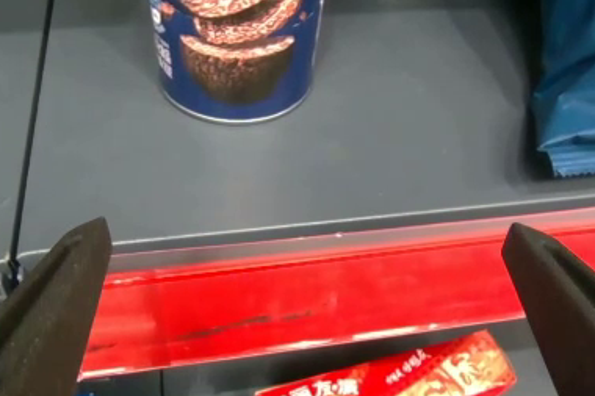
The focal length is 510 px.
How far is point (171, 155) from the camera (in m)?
0.203
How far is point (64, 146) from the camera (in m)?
0.202
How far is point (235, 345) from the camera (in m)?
0.189
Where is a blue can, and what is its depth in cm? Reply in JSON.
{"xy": [237, 19], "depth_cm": 18.1}
